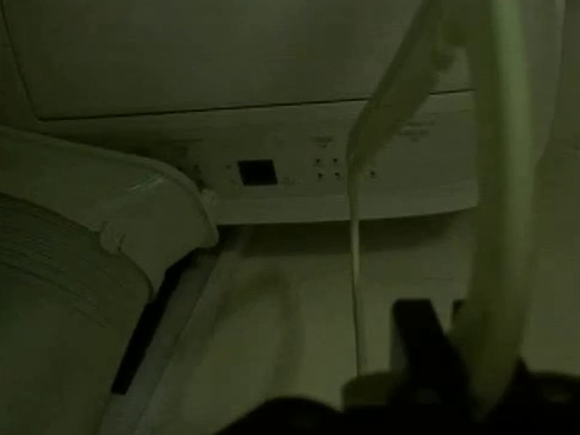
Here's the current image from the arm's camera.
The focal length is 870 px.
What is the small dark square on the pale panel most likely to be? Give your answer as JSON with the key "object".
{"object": "display screen"}
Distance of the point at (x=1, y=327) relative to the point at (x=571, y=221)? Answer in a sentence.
Going straight from the point at (x=571, y=221) to the point at (x=1, y=327) covers 46 centimeters.
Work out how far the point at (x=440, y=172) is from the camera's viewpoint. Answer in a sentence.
Seen from the camera, the point at (x=440, y=172) lies at a depth of 59 centimeters.
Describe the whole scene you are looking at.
The view is dim and has a greenish tint. A pale appliance-like panel runs across the upper part, with a large pale object with a ridged surface on the left. A blurry pale strip rises close to the camera above the black gripper parts at the bottom.
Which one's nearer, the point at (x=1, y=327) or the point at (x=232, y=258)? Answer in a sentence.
Weighing the point at (x=1, y=327) against the point at (x=232, y=258) for camera distance, the nearer is the point at (x=1, y=327).
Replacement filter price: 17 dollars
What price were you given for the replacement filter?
The replacement filter costs 17 dollars.
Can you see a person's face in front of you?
No, no face visible.
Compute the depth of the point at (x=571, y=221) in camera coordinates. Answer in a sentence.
The range from the camera to the point at (x=571, y=221) is 73 centimeters.
